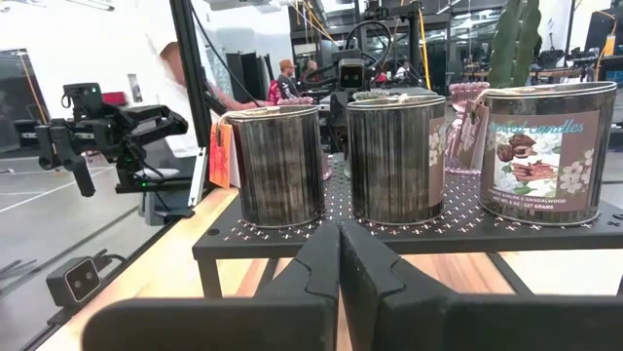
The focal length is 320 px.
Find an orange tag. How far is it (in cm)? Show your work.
Location: (219, 145)
Edge pixels: (218, 184), (221, 124)
Size in the image = √((221 − 218)² + (184 − 124)²) = 60 px
Actual size ≈ 4.9 cm
Depth = focal length × actual size / size in the image = 320 × 4.9 / 60 = 26.1 cm
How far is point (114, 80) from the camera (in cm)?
464.3
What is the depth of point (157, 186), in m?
0.84
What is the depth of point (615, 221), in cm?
21.1
